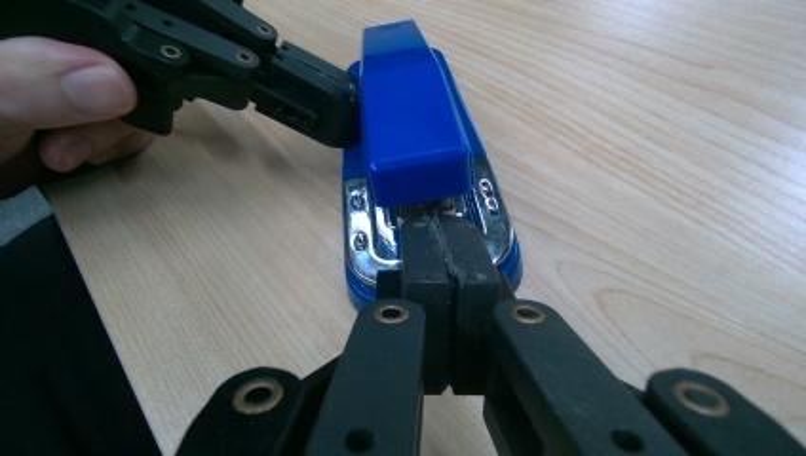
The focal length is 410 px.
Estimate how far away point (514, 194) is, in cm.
15.6
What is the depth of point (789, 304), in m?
0.119
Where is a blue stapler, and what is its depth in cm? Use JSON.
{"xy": [419, 168], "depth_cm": 7.7}
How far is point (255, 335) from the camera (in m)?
0.134
